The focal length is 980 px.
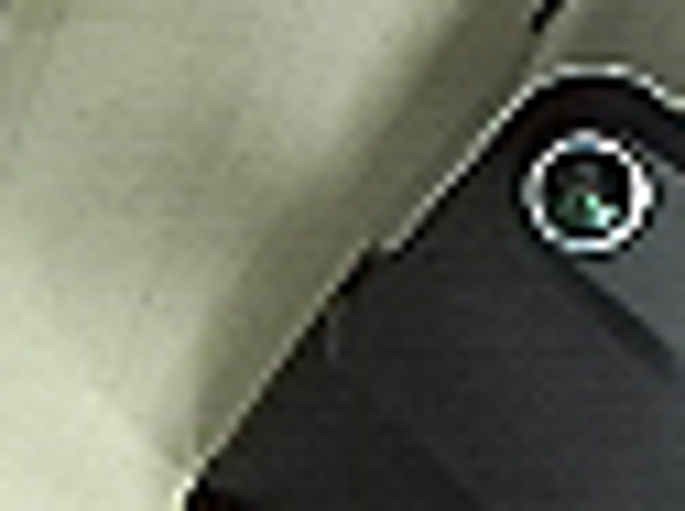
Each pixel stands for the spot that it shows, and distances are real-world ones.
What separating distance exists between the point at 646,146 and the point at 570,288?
0.247 feet

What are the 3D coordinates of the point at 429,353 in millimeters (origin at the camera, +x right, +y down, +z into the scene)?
(44, 49, 490)

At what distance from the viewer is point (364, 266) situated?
0.54 meters

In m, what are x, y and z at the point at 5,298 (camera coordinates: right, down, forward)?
(-0.325, 0.043, 0.985)

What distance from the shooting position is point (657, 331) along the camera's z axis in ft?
1.41

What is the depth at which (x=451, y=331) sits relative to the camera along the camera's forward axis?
0.48 m

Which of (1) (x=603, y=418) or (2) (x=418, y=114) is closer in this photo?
(1) (x=603, y=418)

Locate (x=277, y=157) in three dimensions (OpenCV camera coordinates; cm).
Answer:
(-5.1, -8.0, 80.8)

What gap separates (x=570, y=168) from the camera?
1.369 ft

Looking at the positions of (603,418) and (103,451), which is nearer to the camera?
(603,418)

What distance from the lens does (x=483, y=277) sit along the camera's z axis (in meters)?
0.46

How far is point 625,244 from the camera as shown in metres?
0.42

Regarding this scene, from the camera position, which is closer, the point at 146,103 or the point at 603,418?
the point at 603,418

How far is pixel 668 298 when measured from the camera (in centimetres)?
42.2

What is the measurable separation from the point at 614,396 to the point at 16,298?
69.1 cm

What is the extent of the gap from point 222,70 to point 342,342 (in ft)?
1.16

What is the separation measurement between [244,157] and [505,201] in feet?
1.34

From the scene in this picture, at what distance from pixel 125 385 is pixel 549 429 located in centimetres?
59.0

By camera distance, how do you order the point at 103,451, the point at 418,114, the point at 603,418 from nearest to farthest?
the point at 603,418, the point at 418,114, the point at 103,451

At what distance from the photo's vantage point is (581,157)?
414 mm

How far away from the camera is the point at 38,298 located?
0.97 meters

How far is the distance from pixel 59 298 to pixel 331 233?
0.30 m

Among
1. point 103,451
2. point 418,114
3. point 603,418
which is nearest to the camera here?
point 603,418
